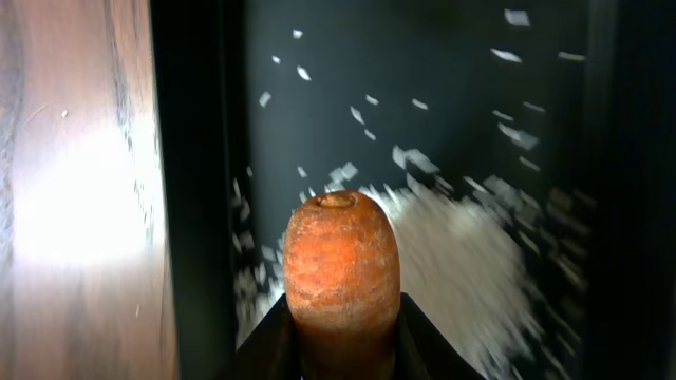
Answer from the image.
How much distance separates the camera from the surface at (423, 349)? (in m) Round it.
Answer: about 0.06 metres
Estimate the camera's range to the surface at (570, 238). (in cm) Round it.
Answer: about 16 centimetres
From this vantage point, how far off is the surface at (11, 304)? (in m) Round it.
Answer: about 0.16 metres
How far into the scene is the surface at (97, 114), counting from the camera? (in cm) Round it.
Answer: about 15 centimetres
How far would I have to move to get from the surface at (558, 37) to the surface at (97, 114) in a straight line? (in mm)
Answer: about 206 millimetres
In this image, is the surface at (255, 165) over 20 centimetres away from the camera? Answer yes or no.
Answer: no
